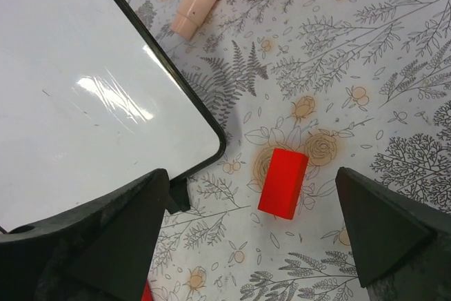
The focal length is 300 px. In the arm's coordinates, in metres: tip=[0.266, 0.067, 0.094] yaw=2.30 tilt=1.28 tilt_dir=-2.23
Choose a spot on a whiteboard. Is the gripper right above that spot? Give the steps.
Whiteboard: pixel (81, 117)
Where the gripper would land: (317, 199)
Offset right in the picture ~ -0.171 m
Offset up in the picture ~ 0.071 m
Picture right, in the arm's axes = (cos(yaw), sin(yaw)) = (cos(2.30), sin(2.30)) = (-0.666, 0.746)
Picture up, in the arm's axes = (-sin(yaw), cos(yaw)) = (-0.746, -0.666)
Move = offset right * picture right + offset up * picture up = -0.171 * (-0.666, 0.746) + 0.071 * (-0.746, -0.666) = (0.061, -0.175) m
Goal = tip + move = (0.266, 0.067) + (0.061, -0.175) = (0.327, -0.108) m
Distance to move = sqrt(0.061**2 + (-0.175)**2) = 0.185 m
Lined up (within 0.02 m)? 0.185 >= 0.02, so no
